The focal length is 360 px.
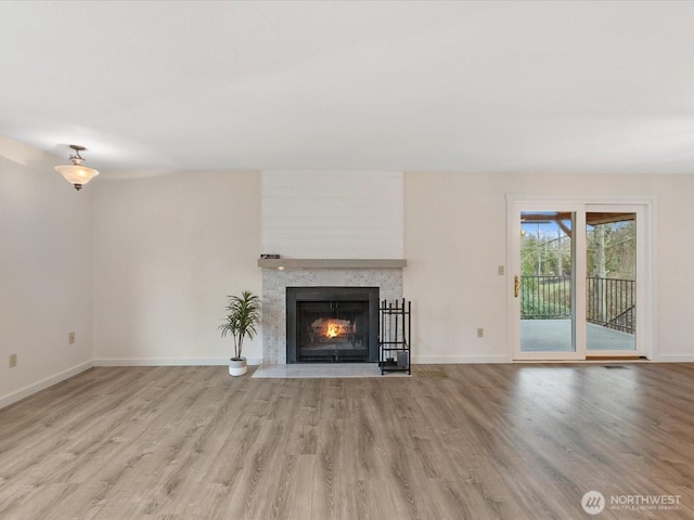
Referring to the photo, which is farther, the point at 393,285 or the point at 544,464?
the point at 393,285

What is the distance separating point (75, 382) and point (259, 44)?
159 inches

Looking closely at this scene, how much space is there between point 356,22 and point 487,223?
351cm

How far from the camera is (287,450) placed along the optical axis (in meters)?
2.47

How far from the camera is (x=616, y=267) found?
4.76m

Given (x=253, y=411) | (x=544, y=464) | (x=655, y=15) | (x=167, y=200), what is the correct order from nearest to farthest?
(x=655, y=15), (x=544, y=464), (x=253, y=411), (x=167, y=200)

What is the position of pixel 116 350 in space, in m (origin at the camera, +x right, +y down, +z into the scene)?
(-2.87, 1.13, 4.48)

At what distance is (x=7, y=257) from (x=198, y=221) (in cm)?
182

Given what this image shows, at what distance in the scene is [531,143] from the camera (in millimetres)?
3463

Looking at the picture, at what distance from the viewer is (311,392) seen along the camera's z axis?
3602 millimetres

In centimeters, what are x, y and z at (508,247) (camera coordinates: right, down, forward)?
(208, -16, 465)

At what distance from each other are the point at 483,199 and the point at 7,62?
452 cm

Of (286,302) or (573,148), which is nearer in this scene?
(573,148)

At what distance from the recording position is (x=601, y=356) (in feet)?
15.5

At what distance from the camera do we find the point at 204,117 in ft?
9.24

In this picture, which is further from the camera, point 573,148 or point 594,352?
point 594,352

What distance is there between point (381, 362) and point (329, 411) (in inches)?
51.6

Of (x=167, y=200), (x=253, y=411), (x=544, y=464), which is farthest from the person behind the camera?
(x=167, y=200)

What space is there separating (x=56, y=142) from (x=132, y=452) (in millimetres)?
2895

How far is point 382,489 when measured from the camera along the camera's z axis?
2.05 metres

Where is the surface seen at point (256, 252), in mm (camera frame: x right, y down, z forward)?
(-1150, -90, 4566)

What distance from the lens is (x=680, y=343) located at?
4652 millimetres

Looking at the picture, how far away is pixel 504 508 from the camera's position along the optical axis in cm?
189
